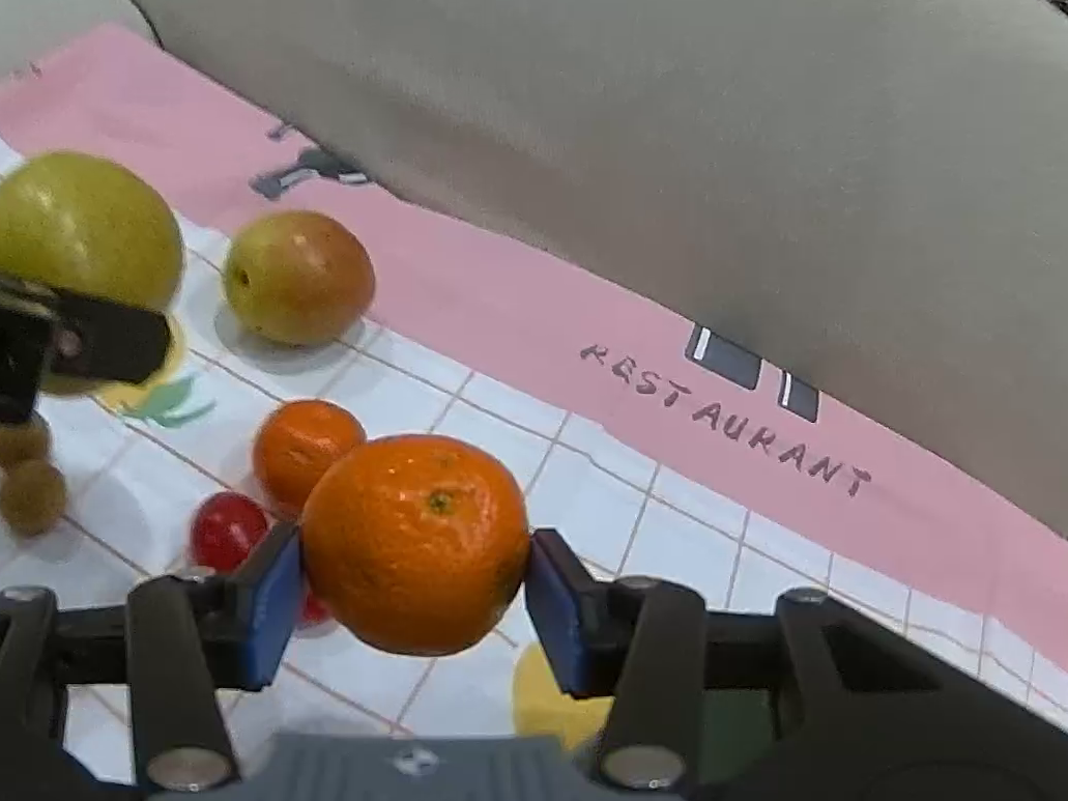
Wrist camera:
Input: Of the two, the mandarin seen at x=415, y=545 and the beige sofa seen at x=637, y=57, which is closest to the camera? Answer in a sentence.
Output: Of the mandarin seen at x=415, y=545 and the beige sofa seen at x=637, y=57, the shallower in depth is the mandarin.
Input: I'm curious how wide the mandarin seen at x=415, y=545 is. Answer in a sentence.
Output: From the image, the width of the mandarin seen at x=415, y=545 is estimated at 4.0 cm.
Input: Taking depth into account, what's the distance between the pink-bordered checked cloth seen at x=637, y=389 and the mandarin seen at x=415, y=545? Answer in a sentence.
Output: distance from the pink-bordered checked cloth seen at x=637, y=389 to the mandarin seen at x=415, y=545 is roughly 27.5 cm
